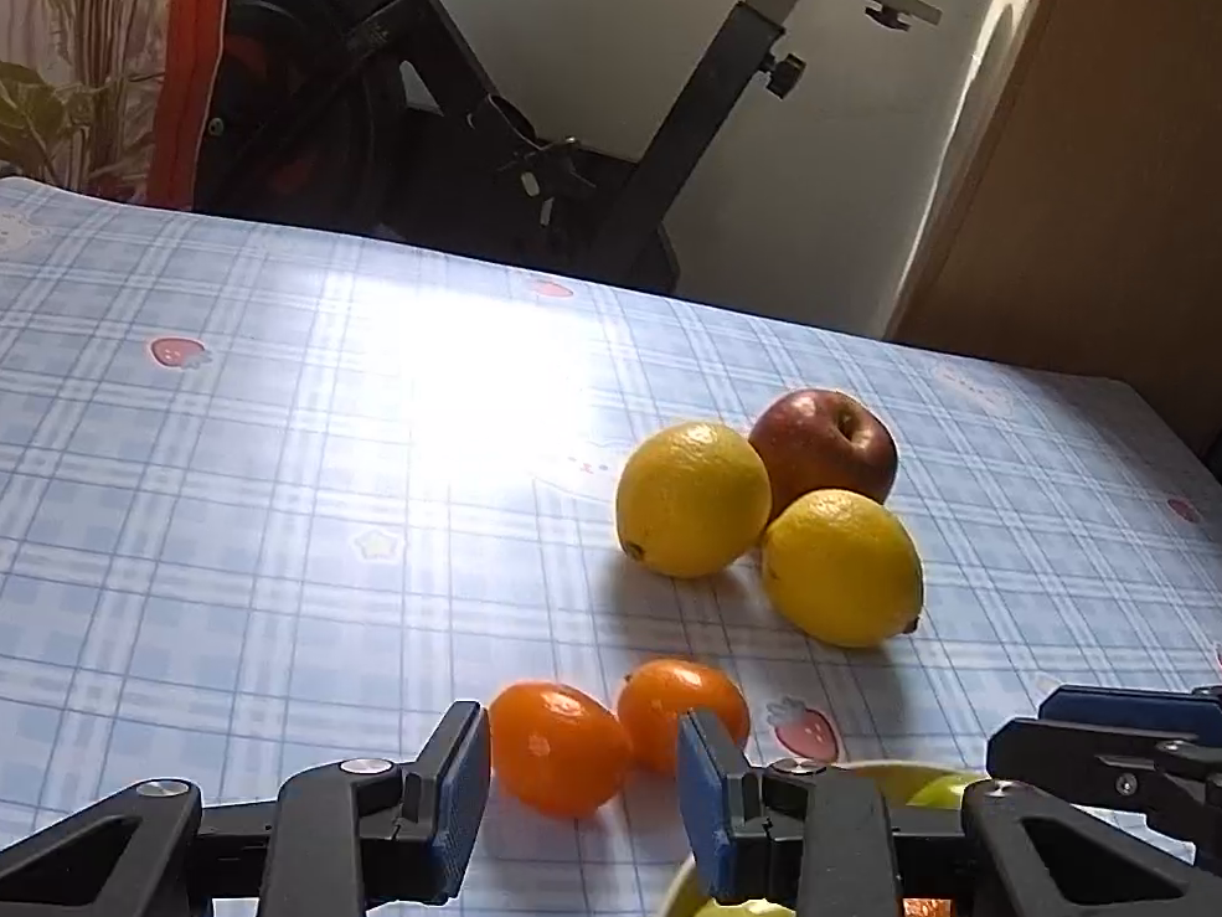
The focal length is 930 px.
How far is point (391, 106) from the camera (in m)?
1.097
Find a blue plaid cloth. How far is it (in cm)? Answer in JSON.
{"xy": [112, 496], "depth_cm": 30.9}
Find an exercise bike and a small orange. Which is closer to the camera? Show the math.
Exercise bike: at (312, 132), depth ≈ 112.4 cm
Small orange: at (560, 753), depth ≈ 24.5 cm
Depths: 24.5 < 112.4
Answer: small orange
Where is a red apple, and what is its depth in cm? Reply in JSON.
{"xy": [815, 441], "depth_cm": 36.4}
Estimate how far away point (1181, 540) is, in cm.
50.4
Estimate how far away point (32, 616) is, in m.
0.260
